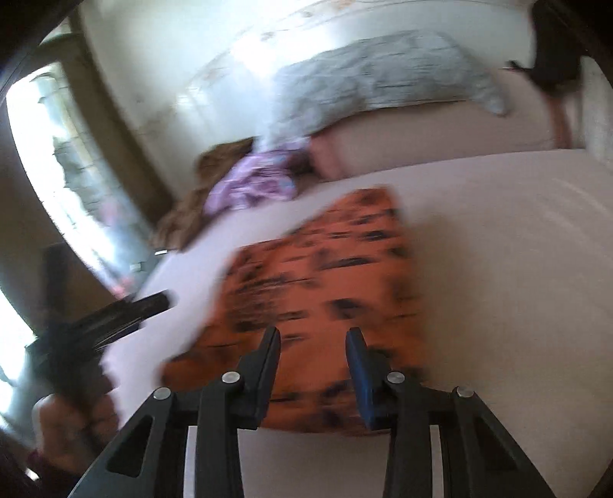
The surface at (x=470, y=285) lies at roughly 0.211m from the camera.
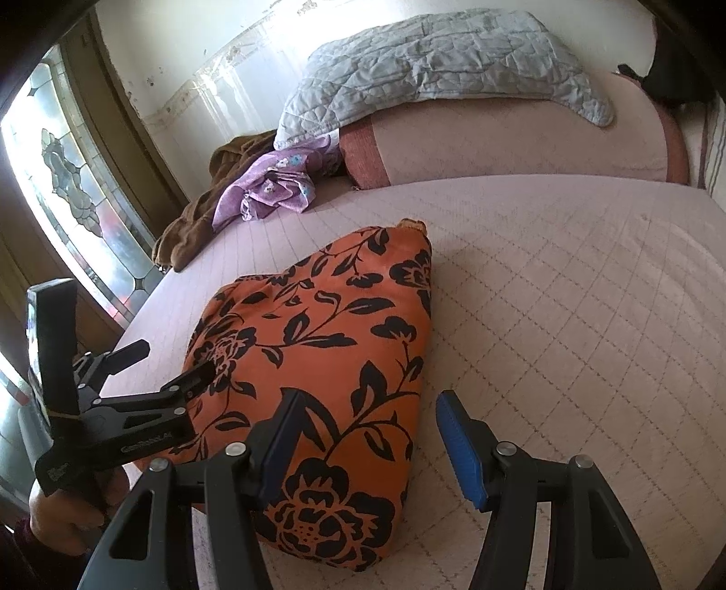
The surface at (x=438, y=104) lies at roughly 0.370m from the camera.
